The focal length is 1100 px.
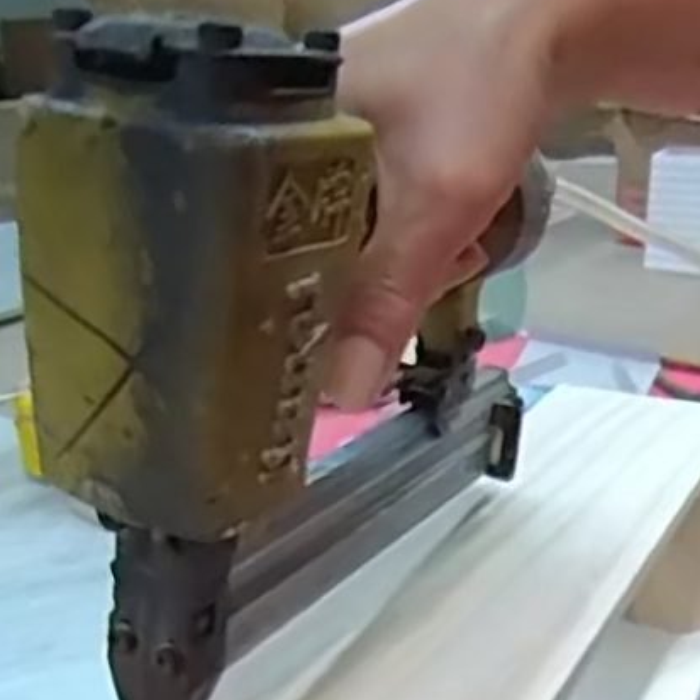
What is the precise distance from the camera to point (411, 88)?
0.274m

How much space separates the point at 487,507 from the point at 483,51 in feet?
0.658

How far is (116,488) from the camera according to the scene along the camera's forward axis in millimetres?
229

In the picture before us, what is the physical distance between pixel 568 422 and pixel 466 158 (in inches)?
10.50

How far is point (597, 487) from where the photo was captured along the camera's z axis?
1.457 ft

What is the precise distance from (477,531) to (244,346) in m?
0.215

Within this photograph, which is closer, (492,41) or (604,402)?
(492,41)

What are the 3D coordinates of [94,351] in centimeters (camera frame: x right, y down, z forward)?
(-5.2, 0.0, 21.9)

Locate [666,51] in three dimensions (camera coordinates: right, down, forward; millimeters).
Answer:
(90, -85, 316)

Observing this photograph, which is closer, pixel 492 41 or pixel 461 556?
pixel 492 41

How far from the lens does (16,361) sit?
1133 mm

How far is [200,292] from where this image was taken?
205 mm

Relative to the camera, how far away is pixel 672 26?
0.311 metres

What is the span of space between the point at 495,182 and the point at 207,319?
0.094m

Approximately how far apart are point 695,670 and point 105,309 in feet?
1.398

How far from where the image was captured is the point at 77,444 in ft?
0.758

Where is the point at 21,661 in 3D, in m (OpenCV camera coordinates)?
(-0.166, 0.158, 0.546)

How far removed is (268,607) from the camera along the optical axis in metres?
0.278

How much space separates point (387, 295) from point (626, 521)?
0.192 metres

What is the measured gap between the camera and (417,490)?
0.354 m

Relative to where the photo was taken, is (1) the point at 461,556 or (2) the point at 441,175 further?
(1) the point at 461,556

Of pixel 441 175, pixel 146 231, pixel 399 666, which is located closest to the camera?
pixel 146 231

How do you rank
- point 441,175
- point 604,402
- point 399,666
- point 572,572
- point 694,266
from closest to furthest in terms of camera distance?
point 441,175 < point 399,666 < point 572,572 < point 604,402 < point 694,266
